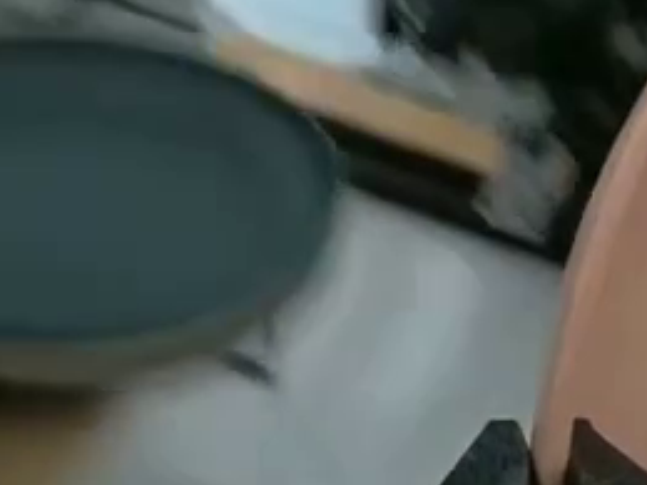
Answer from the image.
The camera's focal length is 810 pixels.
Going by depth from the camera, is the spot at pixel column 429, row 322 the nearer one relative to the spot at pixel column 633, row 262?
Options: Yes | No
No

What's the depth of the spot at pixel column 566, row 257 in this frame?
Options: 0.603 metres | 0.377 metres
0.603 metres

For the log: distance between the spot at pixel column 488, row 205 and the spot at pixel column 566, row 257?
Options: 0.074 metres | 0.128 metres | 0.219 metres
0.074 metres

Which of the two, the spot at pixel column 100, row 145 or the spot at pixel column 516, row 1, is further from the camera?
Options: the spot at pixel column 516, row 1 | the spot at pixel column 100, row 145
the spot at pixel column 516, row 1

please estimate depth for the spot at pixel column 469, row 16
Options: 0.602 metres | 0.396 metres
0.396 metres

Camera-to-spot at pixel column 488, row 205 range?
Options: 0.633 metres | 0.412 metres | 0.269 metres
0.633 metres

dist the spot at pixel column 429, row 322 to the spot at pixel column 516, row 1?
Options: 0.224 metres | 0.051 metres | 0.106 metres
0.224 metres

